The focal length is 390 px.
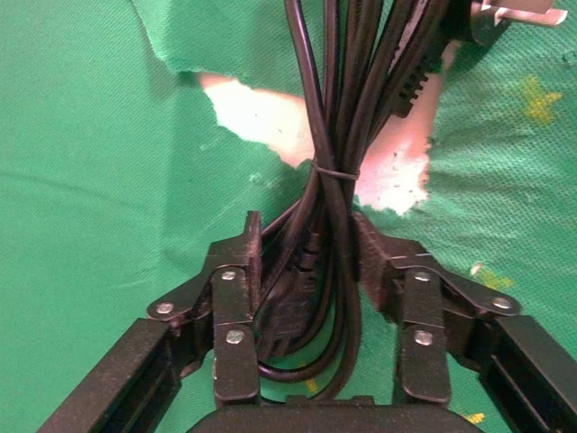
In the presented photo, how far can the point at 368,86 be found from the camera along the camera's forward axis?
0.136 m

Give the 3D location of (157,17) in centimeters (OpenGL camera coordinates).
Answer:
(-5.9, 9.0, -17.7)

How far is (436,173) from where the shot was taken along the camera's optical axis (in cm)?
16.3

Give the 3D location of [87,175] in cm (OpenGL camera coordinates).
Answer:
(-11.1, 2.3, -21.4)

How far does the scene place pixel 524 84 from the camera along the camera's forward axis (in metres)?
0.147

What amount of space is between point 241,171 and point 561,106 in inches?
5.20

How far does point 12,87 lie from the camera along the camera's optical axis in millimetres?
215

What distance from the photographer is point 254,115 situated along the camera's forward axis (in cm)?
18.1

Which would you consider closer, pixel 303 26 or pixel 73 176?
pixel 303 26

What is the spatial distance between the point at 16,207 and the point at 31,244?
24 millimetres

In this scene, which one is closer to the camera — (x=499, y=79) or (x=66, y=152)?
(x=499, y=79)

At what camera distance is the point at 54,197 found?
223mm

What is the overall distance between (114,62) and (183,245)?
9.8 centimetres

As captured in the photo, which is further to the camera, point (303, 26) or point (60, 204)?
point (60, 204)

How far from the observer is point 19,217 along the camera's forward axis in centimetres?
23.4

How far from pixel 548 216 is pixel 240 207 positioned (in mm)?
131

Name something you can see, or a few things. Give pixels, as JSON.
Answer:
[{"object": "power cord", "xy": [334, 135]}]

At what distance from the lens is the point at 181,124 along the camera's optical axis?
19.2cm
